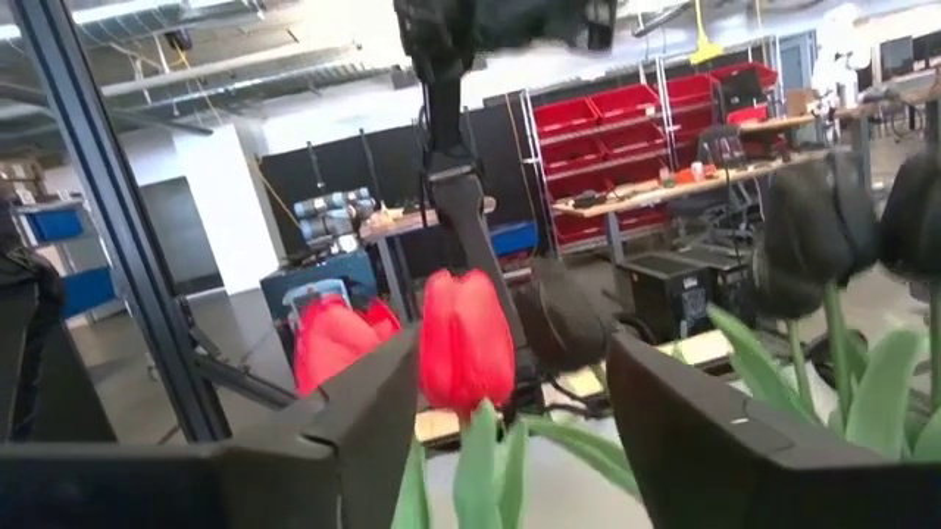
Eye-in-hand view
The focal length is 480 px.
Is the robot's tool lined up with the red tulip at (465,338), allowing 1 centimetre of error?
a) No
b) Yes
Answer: a
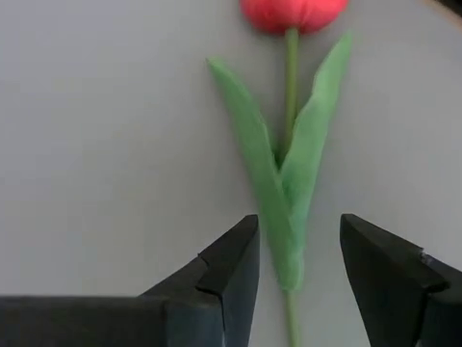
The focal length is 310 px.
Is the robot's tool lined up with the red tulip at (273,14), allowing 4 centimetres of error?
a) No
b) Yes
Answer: a
